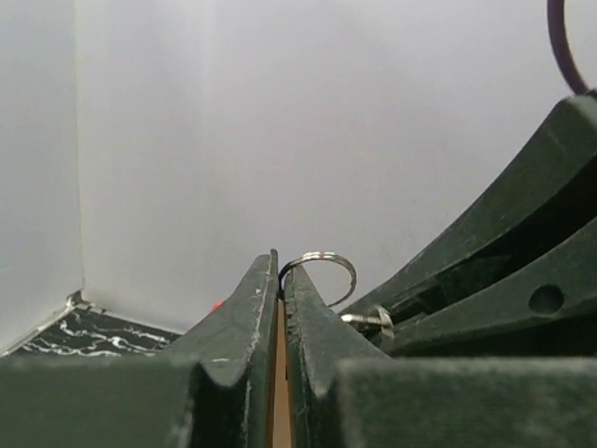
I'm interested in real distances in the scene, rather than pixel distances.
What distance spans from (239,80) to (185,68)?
0.089 m

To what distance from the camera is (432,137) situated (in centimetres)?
67.4

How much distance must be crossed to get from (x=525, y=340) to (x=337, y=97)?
0.569m

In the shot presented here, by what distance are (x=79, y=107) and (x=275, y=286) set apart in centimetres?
81.3

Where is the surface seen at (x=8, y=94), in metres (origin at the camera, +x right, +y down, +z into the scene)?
(-0.412, -0.183, 0.695)

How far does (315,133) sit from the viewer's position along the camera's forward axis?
718mm

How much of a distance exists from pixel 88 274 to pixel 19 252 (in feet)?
0.555

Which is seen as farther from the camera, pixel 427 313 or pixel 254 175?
pixel 254 175

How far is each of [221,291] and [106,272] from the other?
0.234m

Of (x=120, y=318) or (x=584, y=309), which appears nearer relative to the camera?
(x=584, y=309)

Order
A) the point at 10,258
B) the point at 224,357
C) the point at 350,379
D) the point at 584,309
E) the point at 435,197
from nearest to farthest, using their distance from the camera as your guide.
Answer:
1. the point at 350,379
2. the point at 224,357
3. the point at 584,309
4. the point at 435,197
5. the point at 10,258

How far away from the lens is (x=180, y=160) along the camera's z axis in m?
0.795

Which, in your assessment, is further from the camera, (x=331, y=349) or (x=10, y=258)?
(x=10, y=258)

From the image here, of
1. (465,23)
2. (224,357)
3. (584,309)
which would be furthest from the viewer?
(465,23)

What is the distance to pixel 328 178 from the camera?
73.4 centimetres

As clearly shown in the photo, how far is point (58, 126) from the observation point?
0.799 metres

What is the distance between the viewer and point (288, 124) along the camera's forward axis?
0.725 meters

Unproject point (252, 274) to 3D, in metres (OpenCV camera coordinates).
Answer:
(-0.012, 0.013, 0.128)

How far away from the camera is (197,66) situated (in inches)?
29.00

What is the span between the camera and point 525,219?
0.497ft

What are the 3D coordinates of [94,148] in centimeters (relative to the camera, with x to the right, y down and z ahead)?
(-34.5, -12.7, 83.9)

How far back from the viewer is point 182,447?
0.036m
